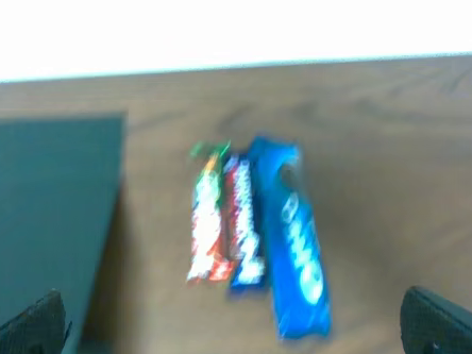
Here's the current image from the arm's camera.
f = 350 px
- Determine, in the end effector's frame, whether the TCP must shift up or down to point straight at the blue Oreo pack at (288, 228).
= down
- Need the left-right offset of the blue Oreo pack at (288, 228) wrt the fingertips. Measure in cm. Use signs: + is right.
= 5.2
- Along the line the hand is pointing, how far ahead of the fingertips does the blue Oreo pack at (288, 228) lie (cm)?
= 18.6
